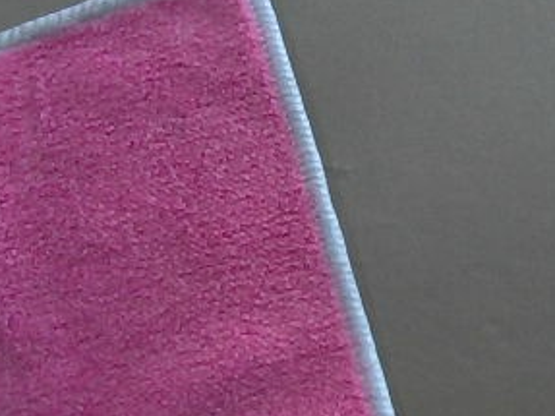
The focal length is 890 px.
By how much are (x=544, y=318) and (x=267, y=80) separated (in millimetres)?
106

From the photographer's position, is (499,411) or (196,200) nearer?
(499,411)

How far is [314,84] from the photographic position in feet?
0.879

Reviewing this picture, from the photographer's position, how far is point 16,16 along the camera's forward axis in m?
0.301

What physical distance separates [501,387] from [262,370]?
0.222ft

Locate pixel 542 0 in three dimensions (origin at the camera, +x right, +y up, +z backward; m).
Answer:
(0.075, 0.059, -0.251)

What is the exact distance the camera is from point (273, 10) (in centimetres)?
27.5

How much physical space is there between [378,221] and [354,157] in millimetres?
20

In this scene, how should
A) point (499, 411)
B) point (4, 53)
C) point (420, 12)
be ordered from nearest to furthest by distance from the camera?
point (499, 411)
point (420, 12)
point (4, 53)

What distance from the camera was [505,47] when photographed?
253mm

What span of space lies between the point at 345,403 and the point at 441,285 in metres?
0.043

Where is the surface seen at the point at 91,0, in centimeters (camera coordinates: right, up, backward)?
(-5.7, 6.4, -29.2)

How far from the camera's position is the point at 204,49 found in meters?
0.278

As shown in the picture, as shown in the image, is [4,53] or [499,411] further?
[4,53]

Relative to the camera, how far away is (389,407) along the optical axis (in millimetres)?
244

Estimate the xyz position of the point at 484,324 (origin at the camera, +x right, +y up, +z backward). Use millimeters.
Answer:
(57, -32, -242)

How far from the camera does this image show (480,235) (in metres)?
0.246

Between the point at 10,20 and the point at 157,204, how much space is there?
81 millimetres

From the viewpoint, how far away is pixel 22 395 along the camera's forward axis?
0.903ft

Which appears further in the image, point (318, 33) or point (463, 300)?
point (318, 33)

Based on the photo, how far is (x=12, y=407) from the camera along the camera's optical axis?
276 mm

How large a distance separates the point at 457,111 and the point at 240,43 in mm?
68

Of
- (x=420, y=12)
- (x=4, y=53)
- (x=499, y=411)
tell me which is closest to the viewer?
(x=499, y=411)
